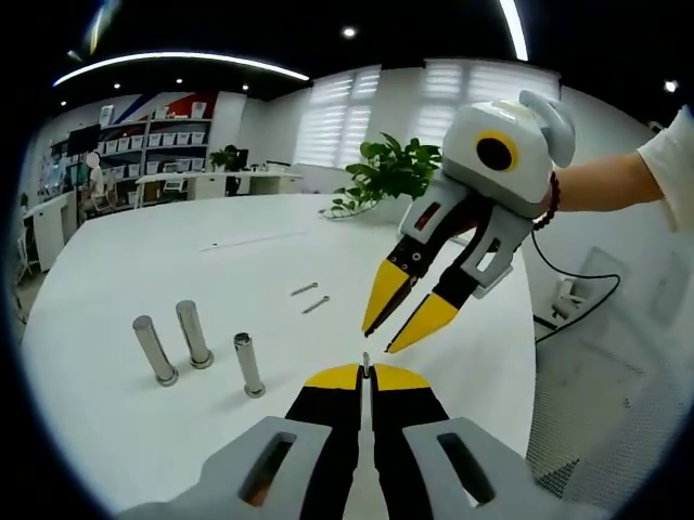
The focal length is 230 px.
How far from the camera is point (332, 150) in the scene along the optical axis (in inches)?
135.21

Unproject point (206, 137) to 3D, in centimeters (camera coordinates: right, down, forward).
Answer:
(-339.4, -278.2, 358.5)

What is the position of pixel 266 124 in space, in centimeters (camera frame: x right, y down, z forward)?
(-242.4, -355.8, 466.5)

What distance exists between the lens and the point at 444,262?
57.5cm

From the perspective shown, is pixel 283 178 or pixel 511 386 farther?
pixel 283 178

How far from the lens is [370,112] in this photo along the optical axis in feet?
9.267

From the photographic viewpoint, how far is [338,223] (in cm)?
73.8

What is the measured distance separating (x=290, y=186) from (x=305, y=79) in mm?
2323

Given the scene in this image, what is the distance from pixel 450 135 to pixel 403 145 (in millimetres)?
2896

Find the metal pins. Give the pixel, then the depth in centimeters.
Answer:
(192, 334), 14.8 centimeters

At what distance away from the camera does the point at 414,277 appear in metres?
0.144

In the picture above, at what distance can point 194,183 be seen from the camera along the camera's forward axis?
2.190 metres

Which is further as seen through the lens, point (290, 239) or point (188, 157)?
point (188, 157)

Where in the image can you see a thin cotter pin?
[367,362]

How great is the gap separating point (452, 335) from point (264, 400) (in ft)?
0.813

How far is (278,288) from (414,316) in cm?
24.4

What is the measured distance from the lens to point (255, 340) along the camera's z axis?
217 mm

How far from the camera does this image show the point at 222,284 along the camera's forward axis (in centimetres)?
29.6

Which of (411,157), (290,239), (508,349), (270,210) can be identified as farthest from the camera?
(411,157)
